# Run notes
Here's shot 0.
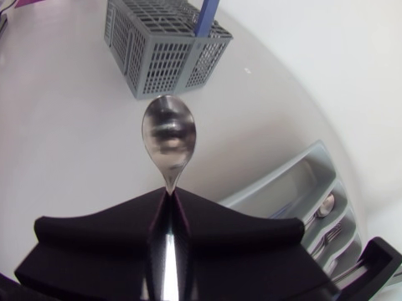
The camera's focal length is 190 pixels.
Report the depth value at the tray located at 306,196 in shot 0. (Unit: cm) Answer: 32.0
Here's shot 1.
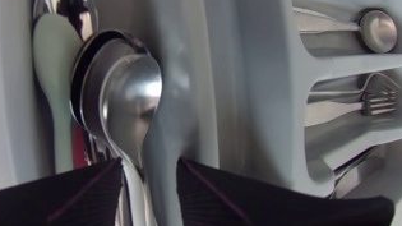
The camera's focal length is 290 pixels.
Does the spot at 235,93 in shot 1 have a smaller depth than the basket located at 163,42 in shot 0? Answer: Yep.
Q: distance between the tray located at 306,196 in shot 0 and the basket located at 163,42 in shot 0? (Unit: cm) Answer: 35.3
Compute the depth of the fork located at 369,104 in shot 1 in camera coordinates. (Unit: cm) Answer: 25.2
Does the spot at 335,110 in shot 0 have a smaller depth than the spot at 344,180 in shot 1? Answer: Nope.
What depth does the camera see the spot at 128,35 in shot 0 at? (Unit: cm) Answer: 22.6
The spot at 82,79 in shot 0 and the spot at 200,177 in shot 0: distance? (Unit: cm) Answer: 24.8
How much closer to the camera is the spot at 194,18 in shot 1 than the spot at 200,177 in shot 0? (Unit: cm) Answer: 15.5
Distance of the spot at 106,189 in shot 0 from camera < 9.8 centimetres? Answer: Nope.
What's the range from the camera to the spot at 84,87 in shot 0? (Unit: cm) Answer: 25.1
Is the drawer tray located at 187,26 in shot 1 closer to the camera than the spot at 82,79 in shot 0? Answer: Yep.
